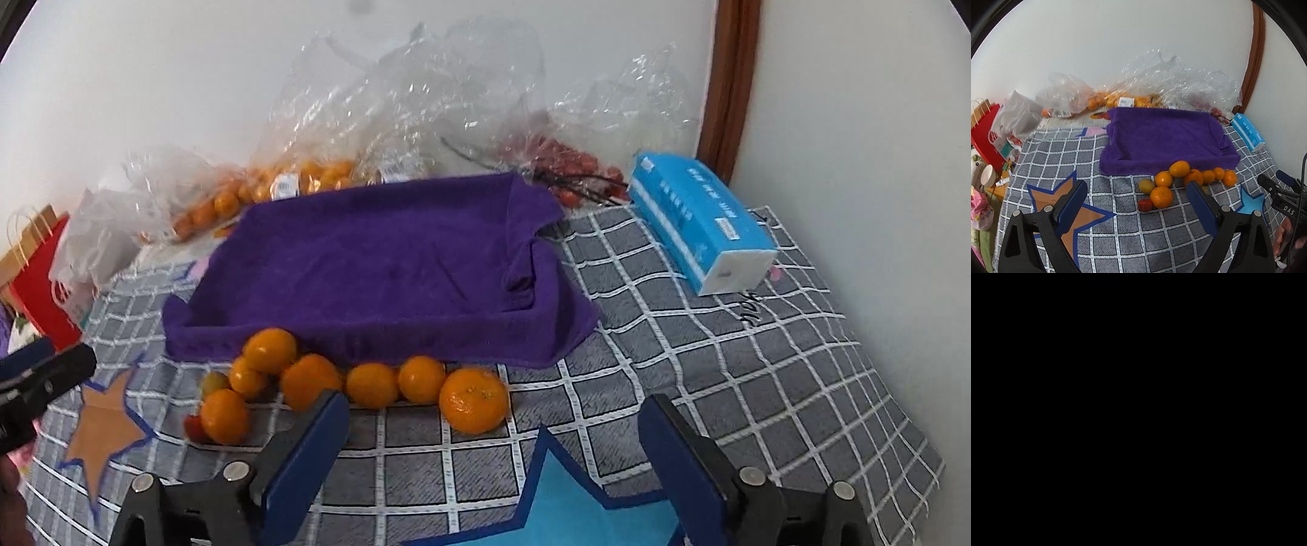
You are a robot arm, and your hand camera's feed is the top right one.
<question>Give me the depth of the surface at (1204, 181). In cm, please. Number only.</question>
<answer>24.3</answer>
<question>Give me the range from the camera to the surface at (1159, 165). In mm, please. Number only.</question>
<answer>247</answer>
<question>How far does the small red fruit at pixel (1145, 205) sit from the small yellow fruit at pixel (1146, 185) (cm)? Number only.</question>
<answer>3.8</answer>
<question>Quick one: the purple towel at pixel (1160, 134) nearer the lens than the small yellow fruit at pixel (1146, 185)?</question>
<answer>no</answer>
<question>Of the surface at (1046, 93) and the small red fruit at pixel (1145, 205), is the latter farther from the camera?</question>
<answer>no</answer>
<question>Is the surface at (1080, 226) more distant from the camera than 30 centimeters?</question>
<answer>no</answer>
